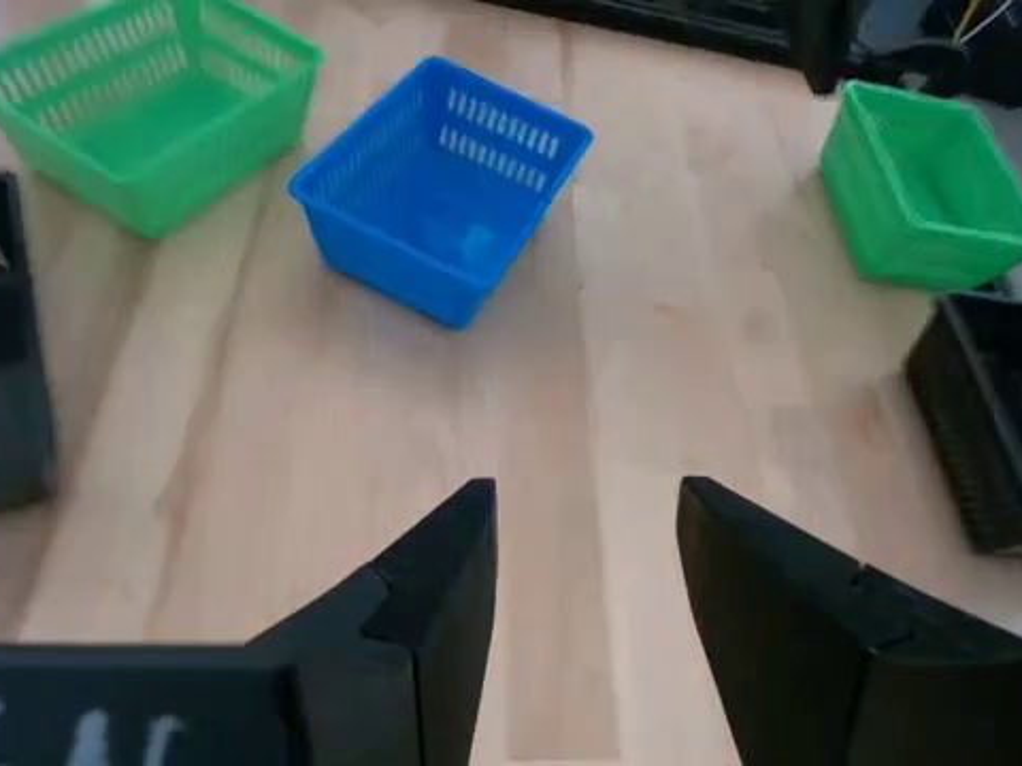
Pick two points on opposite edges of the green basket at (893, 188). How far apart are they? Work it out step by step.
Actual size ≈ 13.1 cm
Edge pixels: (841, 221), (995, 144)
Apparent size = √((995 − 841)² + (221 − 144)²) = 172 px
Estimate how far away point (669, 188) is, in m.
0.487
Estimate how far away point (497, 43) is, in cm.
54.0
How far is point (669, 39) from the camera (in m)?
0.598
